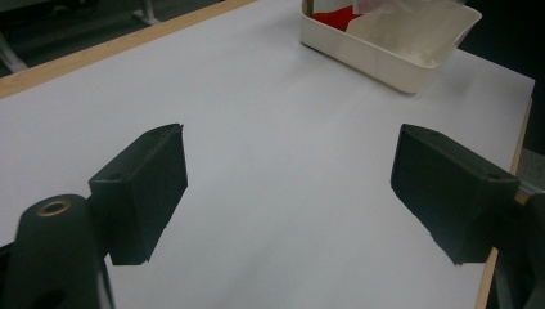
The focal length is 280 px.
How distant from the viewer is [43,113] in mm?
313

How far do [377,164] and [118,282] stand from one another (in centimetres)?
27.0

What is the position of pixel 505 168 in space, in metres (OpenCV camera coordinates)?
(0.282, 0.017, 0.332)

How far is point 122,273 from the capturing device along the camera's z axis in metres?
0.213

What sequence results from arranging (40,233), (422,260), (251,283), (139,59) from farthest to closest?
(139,59), (422,260), (251,283), (40,233)

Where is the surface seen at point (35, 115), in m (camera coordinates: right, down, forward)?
(-0.265, -0.044, 0.310)

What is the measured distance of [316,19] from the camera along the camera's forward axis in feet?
1.393

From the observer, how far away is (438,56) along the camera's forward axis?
0.440 meters

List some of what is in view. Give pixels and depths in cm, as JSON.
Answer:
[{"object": "tray", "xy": [387, 54], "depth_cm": 37.8}]

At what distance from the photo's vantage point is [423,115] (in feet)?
1.243

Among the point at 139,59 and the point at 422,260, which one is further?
the point at 139,59

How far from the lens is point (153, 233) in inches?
2.97

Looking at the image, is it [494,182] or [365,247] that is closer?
[494,182]

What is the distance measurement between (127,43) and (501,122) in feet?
1.869

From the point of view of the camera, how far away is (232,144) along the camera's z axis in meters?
0.309

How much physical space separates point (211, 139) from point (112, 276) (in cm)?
15.8

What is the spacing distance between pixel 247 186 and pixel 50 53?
1.744 m

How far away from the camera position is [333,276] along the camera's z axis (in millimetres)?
228
